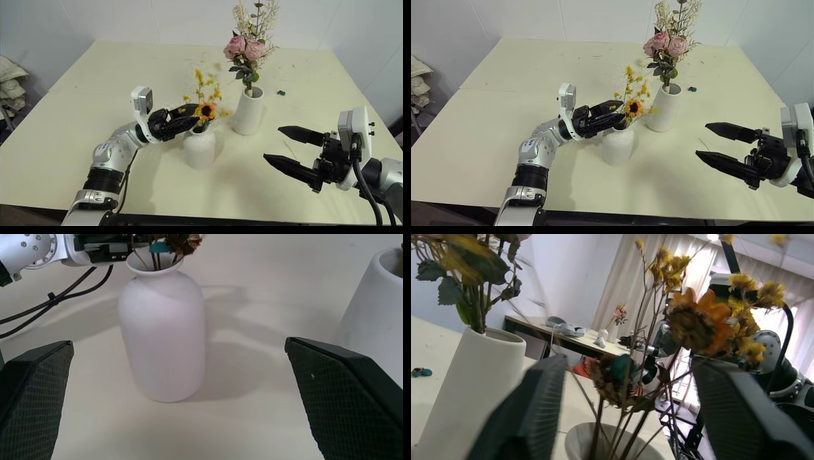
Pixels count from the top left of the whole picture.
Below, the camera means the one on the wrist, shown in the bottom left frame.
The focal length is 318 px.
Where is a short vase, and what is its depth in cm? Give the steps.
Pixel: (162, 339)
Opposite edges: (120, 326), (205, 322)
Size in pixels = √((205 - 120)² + (326 - 322)²) = 85 px
Actual size ≈ 7.5 cm
Depth = focal length · actual size / size in pixels = 318 · 7.5 / 85 = 28.1 cm
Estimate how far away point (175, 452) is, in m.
0.274
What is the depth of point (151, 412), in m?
0.308
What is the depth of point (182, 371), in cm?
28.9
